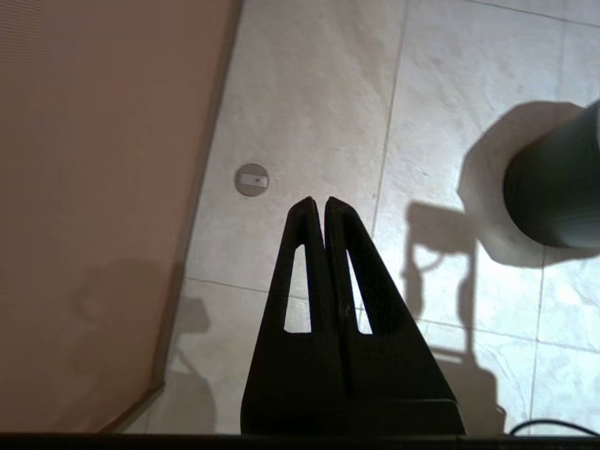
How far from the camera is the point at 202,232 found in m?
0.680

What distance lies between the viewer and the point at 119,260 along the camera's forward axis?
41.4cm

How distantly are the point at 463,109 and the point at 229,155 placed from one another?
43.5 centimetres

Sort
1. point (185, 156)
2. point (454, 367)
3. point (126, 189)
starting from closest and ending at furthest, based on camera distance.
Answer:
1. point (126, 189)
2. point (185, 156)
3. point (454, 367)

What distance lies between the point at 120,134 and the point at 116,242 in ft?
0.355

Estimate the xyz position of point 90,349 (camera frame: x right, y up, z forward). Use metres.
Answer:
(-0.200, -0.118, 0.375)

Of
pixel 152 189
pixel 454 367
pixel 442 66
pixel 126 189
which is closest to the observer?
pixel 126 189

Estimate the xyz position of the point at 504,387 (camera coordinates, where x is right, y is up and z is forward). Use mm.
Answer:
(337, -269, 680)

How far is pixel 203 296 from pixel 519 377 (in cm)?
54.4

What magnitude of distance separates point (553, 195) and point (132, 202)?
578 millimetres

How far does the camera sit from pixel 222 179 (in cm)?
69.6

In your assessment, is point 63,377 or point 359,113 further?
point 359,113

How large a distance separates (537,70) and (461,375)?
579mm

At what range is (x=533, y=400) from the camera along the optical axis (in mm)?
680

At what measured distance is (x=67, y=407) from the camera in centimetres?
35.0

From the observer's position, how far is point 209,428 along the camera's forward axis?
0.643 metres

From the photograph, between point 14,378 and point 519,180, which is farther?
point 519,180

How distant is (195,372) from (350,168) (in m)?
0.430

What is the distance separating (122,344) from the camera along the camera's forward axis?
459 mm

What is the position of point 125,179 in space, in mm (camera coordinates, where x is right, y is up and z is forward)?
(-174, 45, 394)

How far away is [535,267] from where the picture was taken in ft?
2.344

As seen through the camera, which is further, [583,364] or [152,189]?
[583,364]

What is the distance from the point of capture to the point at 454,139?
2.435 ft
